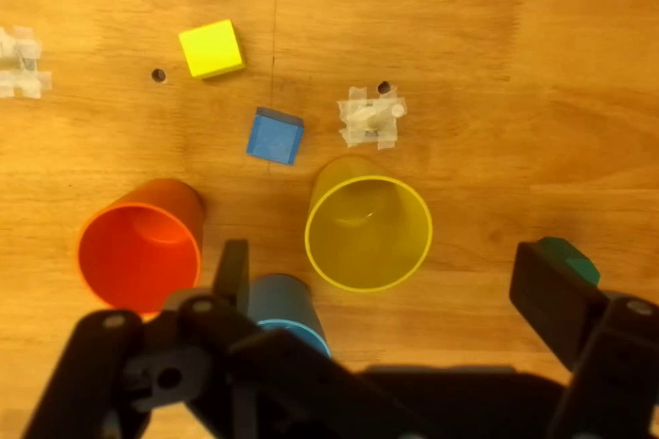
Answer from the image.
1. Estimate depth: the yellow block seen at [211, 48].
That's 317 mm.
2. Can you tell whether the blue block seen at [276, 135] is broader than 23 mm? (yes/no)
yes
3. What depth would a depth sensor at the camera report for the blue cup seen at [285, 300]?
Its depth is about 355 mm.
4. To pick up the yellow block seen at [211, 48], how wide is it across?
It's about 35 mm across.
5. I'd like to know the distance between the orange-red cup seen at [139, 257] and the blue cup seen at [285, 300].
~114 mm
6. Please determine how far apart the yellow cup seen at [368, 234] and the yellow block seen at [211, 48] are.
174 mm or so.
